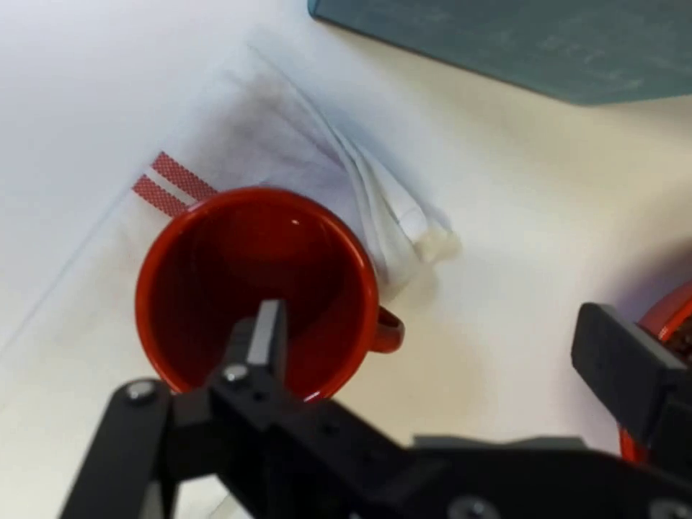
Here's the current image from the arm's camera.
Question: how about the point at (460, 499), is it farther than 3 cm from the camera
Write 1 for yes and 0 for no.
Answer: 1

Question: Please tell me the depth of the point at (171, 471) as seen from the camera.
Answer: 10.6 cm

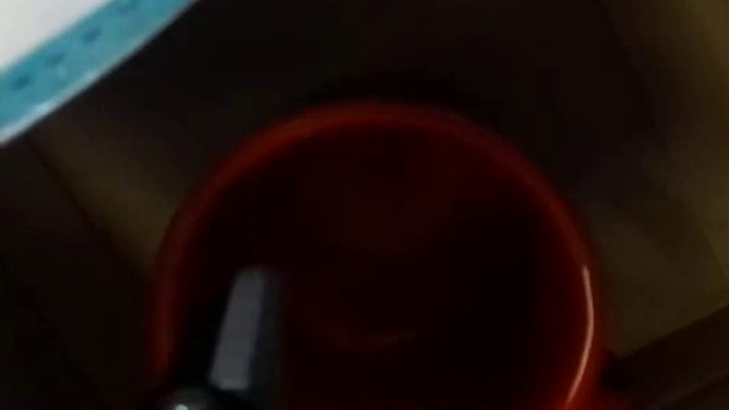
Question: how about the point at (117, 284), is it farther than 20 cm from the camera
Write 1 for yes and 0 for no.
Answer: 1

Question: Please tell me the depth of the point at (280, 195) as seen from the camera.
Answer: 28.5 cm

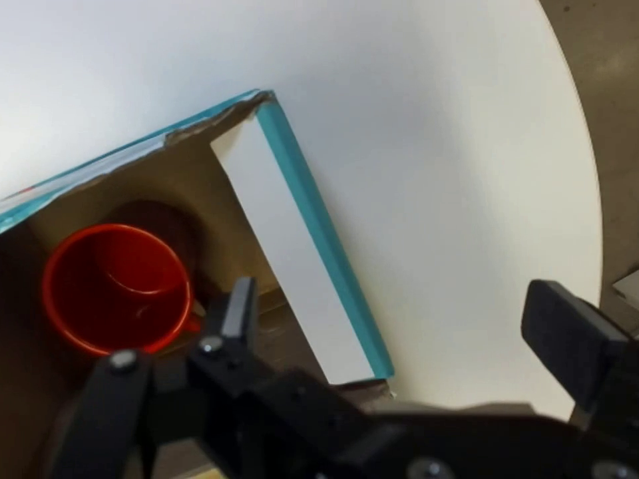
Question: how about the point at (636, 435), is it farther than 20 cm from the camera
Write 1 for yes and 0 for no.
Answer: 0

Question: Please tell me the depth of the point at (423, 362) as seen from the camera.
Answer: 45.8 cm

